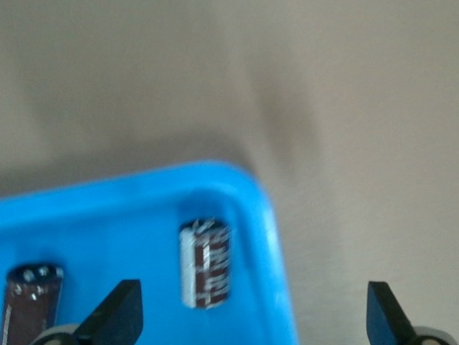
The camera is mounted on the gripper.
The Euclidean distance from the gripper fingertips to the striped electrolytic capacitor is 52 mm.
